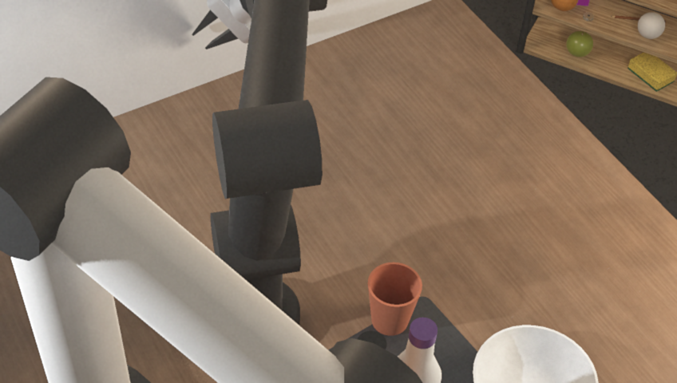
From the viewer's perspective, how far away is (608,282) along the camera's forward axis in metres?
1.575

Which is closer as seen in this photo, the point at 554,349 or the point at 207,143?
the point at 554,349

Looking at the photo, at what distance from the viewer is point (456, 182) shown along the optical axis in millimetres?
1681

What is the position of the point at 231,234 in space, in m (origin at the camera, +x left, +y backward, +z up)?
(0.122, -1.302, -0.049)

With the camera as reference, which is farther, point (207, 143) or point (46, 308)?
point (207, 143)

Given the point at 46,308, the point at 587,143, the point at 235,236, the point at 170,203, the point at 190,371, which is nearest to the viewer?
the point at 46,308

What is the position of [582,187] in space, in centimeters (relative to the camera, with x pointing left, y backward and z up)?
(-36.1, -168.6, 0.7)

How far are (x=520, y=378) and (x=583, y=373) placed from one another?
0.261 ft

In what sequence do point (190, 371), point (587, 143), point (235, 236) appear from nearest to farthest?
point (235, 236) → point (190, 371) → point (587, 143)

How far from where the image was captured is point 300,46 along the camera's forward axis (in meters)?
1.266

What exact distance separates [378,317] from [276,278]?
15.9 centimetres

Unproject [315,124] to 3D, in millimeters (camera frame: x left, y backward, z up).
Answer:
(22, -1101, 65)

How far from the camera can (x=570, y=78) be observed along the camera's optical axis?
299.5 centimetres

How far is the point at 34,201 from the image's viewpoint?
857 millimetres

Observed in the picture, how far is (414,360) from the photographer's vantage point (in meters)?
1.258

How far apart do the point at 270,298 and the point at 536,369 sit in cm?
35.9

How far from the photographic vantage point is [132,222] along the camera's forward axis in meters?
0.894

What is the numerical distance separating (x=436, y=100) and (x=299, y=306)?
468 mm

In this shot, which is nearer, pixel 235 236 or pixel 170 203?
pixel 235 236

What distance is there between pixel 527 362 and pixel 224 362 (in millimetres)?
668

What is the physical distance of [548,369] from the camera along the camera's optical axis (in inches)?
58.01

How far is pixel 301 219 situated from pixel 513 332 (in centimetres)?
34.7

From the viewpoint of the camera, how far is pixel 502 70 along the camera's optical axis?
6.037ft
